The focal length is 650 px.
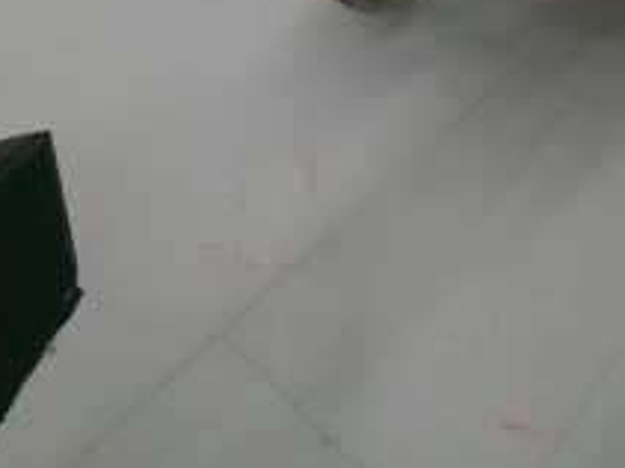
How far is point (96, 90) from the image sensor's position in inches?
9.05

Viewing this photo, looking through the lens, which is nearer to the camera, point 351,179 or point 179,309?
point 179,309

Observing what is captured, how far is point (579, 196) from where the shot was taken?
224 mm

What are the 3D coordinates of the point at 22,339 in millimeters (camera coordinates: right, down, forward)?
(-34, 12, 78)

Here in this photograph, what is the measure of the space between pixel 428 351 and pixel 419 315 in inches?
0.45

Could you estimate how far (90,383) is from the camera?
180mm

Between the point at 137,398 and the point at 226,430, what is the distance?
0.085ft

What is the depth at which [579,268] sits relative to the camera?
21.1 cm

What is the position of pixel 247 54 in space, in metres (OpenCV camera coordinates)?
(-0.024, -0.068, 0.244)

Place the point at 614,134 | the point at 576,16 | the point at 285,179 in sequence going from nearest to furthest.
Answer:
the point at 285,179, the point at 614,134, the point at 576,16

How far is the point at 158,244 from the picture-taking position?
0.202 meters

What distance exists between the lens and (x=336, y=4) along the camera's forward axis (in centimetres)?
26.2

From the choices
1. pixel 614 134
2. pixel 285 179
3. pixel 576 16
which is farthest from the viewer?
pixel 576 16

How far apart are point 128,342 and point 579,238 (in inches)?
5.88

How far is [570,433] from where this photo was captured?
0.183 m

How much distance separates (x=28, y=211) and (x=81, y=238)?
0.417 ft

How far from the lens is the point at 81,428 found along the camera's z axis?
0.571ft

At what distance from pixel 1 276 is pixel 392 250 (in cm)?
14.6

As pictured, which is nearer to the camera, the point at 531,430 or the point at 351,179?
the point at 531,430

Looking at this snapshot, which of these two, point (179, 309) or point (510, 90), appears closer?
point (179, 309)

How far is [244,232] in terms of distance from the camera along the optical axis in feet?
0.678

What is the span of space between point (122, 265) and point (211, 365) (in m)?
0.042

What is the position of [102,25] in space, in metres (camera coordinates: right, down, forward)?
(-0.079, -0.079, 0.246)
